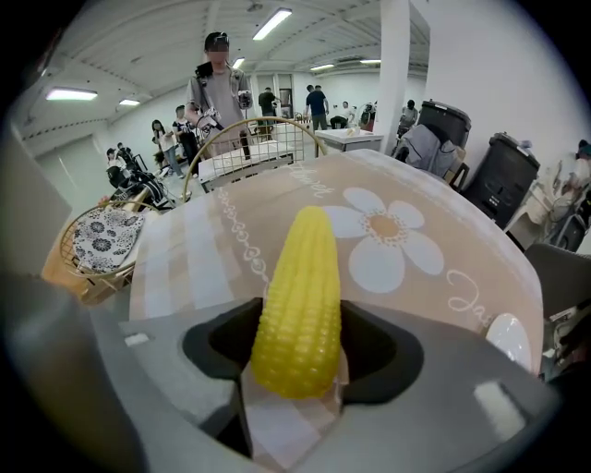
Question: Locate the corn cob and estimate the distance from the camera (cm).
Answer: [297, 295], 9.3 cm

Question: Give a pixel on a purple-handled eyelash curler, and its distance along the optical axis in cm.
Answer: This photo doesn't show any purple-handled eyelash curler.

